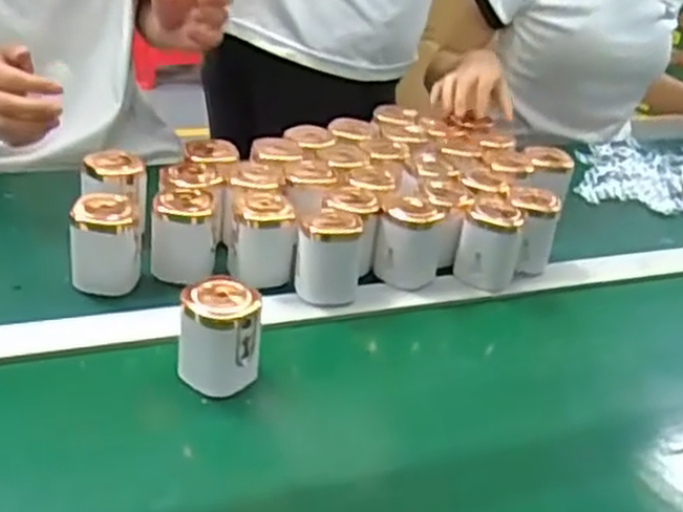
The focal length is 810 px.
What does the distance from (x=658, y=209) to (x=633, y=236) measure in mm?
73

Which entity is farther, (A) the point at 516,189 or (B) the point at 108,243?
(A) the point at 516,189

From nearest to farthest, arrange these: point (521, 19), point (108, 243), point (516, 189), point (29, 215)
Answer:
point (108, 243) < point (516, 189) < point (29, 215) < point (521, 19)

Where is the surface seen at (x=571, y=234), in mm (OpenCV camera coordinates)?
(268, -25, 954)

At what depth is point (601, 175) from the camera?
104.7 cm

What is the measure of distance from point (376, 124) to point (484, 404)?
0.349m

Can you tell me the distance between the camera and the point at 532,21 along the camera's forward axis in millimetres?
1143

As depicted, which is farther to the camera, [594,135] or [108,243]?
[594,135]

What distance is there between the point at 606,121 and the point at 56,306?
789 millimetres

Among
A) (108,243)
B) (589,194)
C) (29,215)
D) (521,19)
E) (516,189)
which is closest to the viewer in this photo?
(108,243)

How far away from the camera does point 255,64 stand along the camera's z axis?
108.0cm

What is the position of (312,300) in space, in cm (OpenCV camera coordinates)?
(-2.6, 4.0, 72.3)

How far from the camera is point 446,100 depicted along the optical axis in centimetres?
97.4

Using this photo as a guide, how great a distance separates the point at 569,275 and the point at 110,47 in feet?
2.145

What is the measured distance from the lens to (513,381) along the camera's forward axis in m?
0.921

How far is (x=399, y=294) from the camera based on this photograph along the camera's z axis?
0.752 m

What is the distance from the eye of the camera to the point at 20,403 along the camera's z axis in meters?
0.900

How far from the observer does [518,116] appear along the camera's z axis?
120.2 centimetres

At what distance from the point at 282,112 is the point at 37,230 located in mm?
372

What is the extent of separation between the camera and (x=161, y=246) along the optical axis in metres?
0.724

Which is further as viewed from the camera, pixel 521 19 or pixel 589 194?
pixel 521 19

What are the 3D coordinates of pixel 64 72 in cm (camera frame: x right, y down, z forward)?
(-36.1, -23.8, 105.2)

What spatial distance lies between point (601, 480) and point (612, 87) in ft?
1.843
